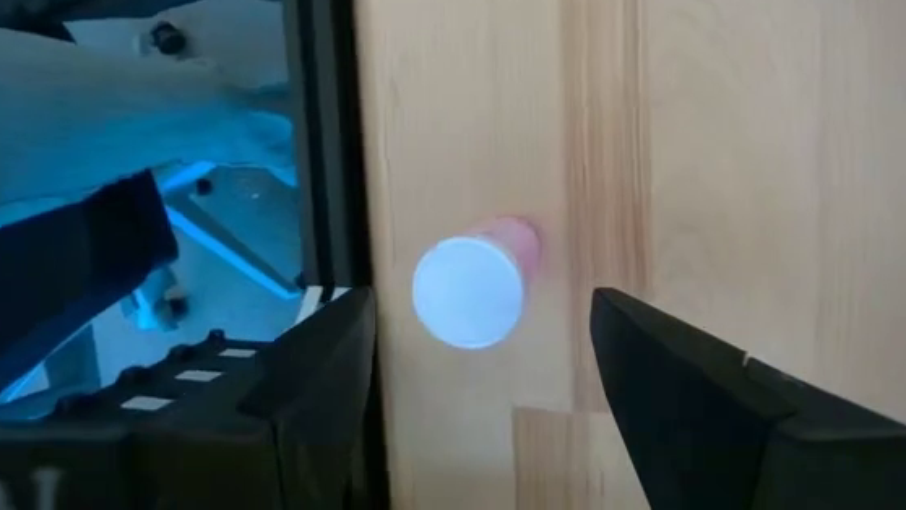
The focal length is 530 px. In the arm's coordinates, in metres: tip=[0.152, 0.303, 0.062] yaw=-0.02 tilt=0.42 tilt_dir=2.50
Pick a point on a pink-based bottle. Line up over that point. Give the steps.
Pink-based bottle: at (473, 283)
Spot straight below the gripper: (507, 289)
Offset right in the image ≈ -0.007 m
Offset up in the image ≈ 0.001 m
Image right, in the arm's axes = (cos(yaw), sin(yaw)) = (cos(-0.02), sin(-0.02)) = (1.000, -0.020)
Image up, in the arm's axes = (-sin(yaw), cos(yaw)) = (0.020, 1.000)
Move = offset right · image right + offset up · image up = -0.007 · (1.000, -0.020) + 0.001 · (0.020, 1.000) = (-0.007, 0.001) m
Goal = tip + move = (0.152, 0.303) + (-0.007, 0.001) = (0.145, 0.304) m
Length of the move = √((-0.007)² + 0.001²) = 0.007 m
Lined up before the move (within 0.02 m)? 0.007 < 0.02, so yes
